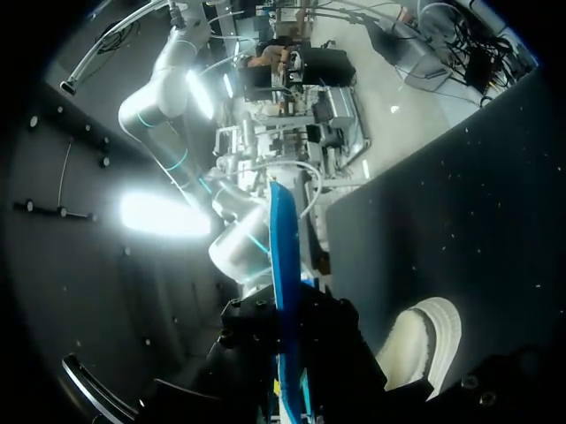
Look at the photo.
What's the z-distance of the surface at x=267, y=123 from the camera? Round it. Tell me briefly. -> The surface at x=267, y=123 sits 181 cm from the camera.
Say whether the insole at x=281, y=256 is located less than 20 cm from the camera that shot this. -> Yes
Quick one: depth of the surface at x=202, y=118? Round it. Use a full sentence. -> In camera coordinates, the surface at x=202, y=118 has a depth of 458 cm.
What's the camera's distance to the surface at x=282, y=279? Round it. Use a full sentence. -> The z-distance from the camera to the surface at x=282, y=279 is 8 cm.
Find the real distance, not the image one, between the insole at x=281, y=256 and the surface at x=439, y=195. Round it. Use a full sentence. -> In the real scene, the insole at x=281, y=256 and the surface at x=439, y=195 are separated by 18 cm, point to point.
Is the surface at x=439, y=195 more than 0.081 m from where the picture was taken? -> Yes
